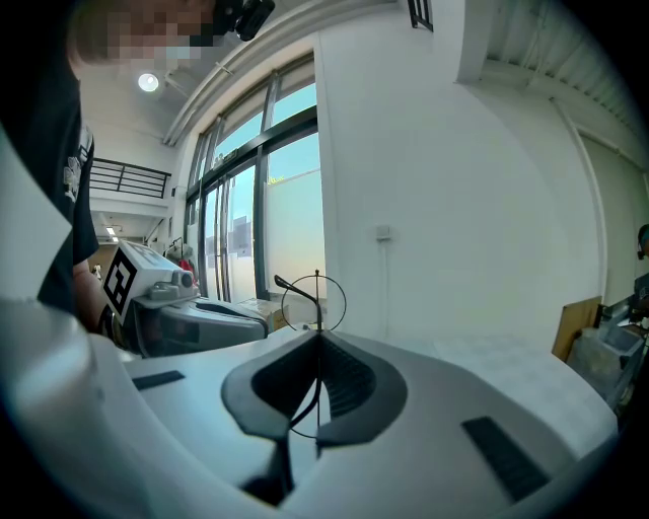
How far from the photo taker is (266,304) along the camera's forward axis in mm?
1312

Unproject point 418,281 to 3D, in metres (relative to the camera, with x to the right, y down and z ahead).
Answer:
(0.527, 0.147, 0.754)

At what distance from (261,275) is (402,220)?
1.49 m

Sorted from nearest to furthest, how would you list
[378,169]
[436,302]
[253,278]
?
[436,302] < [378,169] < [253,278]

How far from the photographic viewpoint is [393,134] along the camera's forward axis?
771 millimetres

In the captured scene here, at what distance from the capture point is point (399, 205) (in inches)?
31.16

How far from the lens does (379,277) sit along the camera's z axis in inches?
33.27

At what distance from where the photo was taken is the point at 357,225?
0.90 meters

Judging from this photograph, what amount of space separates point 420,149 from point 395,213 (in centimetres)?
43.9

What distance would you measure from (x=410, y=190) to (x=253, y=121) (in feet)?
8.69

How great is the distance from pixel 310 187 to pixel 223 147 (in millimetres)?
2308

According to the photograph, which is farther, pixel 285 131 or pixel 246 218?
pixel 246 218

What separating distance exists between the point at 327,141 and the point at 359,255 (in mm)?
849

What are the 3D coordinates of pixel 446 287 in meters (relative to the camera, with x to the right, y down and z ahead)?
(0.673, 0.178, 0.686)

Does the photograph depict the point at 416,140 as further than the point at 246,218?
No

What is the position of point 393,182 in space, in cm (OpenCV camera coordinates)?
(41.6, -42.0, 79.7)

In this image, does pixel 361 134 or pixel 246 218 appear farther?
pixel 246 218

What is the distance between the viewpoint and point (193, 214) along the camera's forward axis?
260.2 cm

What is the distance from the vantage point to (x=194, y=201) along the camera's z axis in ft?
8.56

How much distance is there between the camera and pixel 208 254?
219.8cm

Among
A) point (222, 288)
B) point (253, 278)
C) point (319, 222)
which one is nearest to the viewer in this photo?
point (319, 222)

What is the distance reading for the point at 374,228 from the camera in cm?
85.3

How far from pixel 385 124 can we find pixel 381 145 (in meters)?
0.18
